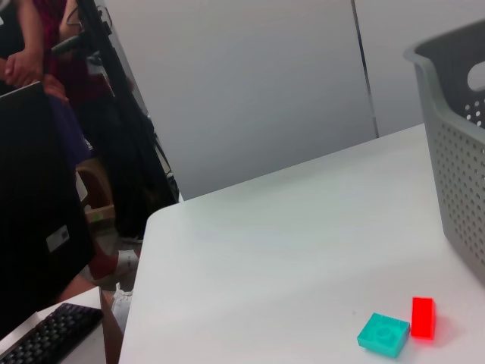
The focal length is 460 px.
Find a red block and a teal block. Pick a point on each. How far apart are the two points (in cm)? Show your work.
Red block: pixel (423, 321), depth ~ 36.4 cm
Teal block: pixel (384, 335), depth ~ 36.7 cm
Gap in the image plane ~ 3.2 cm
Depth gap = 36.7 - 36.4 = 0.3 cm
Straight-line distance = sqrt(gap in the image plane**2 + depth gap**2) = sqrt(3.2**2 + 0.3**2) = 3.2 cm
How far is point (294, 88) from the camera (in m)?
0.788
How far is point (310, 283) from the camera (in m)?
0.467
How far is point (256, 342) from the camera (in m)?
0.417
